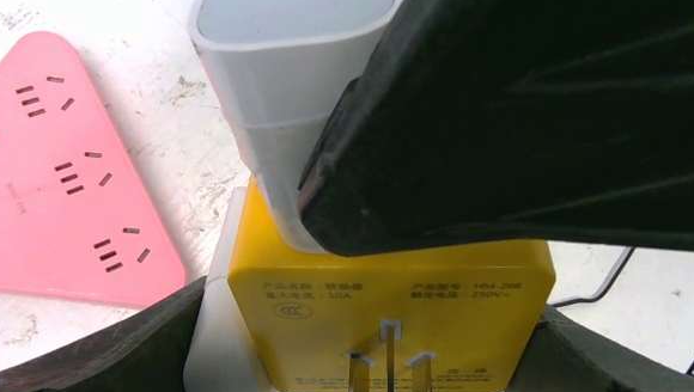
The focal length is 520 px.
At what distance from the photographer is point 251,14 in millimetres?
63

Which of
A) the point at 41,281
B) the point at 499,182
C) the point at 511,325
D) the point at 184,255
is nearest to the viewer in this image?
the point at 499,182

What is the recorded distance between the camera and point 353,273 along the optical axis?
93 millimetres

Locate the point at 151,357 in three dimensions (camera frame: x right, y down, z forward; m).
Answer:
(-0.037, 0.031, 0.099)

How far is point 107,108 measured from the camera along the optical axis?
0.980ft

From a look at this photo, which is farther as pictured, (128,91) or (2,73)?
(128,91)

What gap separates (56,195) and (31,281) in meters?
0.041

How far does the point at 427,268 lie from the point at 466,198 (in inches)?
1.22

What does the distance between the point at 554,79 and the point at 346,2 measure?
0.088 ft

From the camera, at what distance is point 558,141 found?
0.055 meters

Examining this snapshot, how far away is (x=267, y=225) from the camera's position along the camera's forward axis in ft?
0.321

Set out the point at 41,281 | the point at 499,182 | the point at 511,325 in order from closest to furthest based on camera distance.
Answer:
the point at 499,182 < the point at 511,325 < the point at 41,281

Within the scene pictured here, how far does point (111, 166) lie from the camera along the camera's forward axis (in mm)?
264

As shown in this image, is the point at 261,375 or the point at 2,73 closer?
the point at 261,375

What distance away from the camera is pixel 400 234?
0.071m

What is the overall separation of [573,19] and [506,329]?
75 millimetres

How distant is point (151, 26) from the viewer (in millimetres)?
309

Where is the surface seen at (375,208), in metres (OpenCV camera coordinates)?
(0.004, 0.002, 0.067)

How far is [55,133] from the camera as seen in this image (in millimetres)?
260

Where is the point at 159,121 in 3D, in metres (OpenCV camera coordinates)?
(-0.104, -0.041, 0.301)

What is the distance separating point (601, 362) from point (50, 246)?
0.805 ft

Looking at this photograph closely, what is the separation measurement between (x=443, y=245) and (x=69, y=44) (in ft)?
0.867
